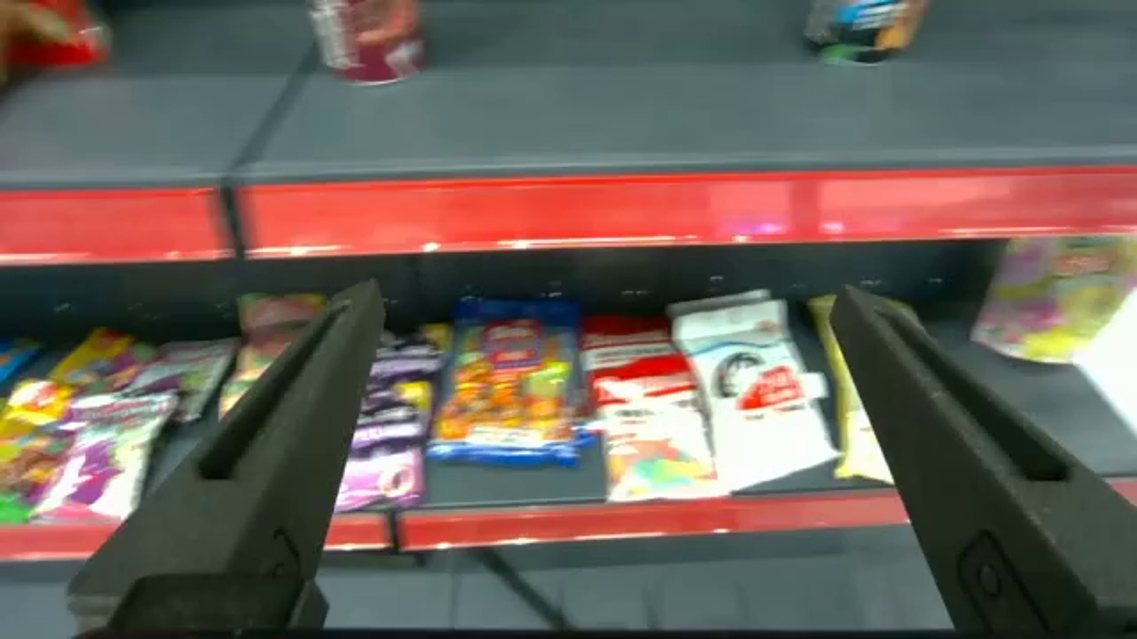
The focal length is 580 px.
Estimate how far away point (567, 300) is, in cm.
81.4
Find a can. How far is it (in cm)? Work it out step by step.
Location: (368, 36)
Edge pixels: (318, 41), (421, 41)
Apparent size = 421 − 318 = 103 px
Real size ≈ 7.2 cm
Distance = focal length × real size / apparent size = 580 × 7.2 / 103 = 40.5 cm
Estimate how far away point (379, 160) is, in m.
0.34
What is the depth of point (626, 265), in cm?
78.0
